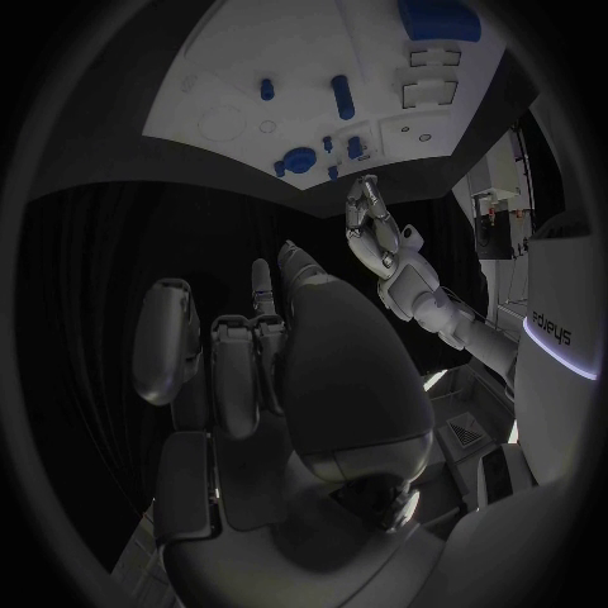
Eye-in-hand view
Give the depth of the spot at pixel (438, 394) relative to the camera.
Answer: 1971 mm
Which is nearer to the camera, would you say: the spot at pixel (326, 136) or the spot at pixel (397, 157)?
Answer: The spot at pixel (326, 136)
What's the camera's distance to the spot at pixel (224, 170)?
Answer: 268 mm
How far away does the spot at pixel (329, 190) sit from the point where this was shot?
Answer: 476 mm
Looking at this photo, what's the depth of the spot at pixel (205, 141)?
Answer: 175 mm
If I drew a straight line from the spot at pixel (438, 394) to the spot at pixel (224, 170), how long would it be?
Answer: 3164 mm
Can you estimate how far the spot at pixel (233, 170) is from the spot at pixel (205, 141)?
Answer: 106 mm
